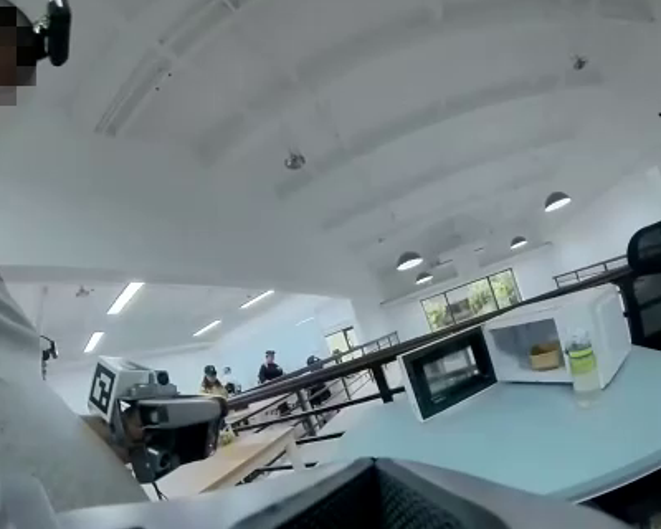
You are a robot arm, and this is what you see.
Operator: Report the depth value at pixel [238, 182]. Give it in metres.
Robot: 3.40
Operator: Give me the range from the camera to pixel [410, 227]. Give it in metres.
Robot: 5.63
Operator: Quick one: depth of pixel [536, 169] in metres?
Robot: 4.35
Operator: Find the distance between pixel [202, 219] and the camera. Give it in metres.
Robot: 2.76
Operator: Tell me the distance from the viewpoint to pixel [534, 237]. Give it in metres.
Robot: 5.47
Operator: What is the direct line distance between pixel [202, 219] and pixel [562, 147] in metres?
Robot: 6.24
Operator: How far off is pixel [562, 147] from whoever took this picture in metres?
Robot: 3.74
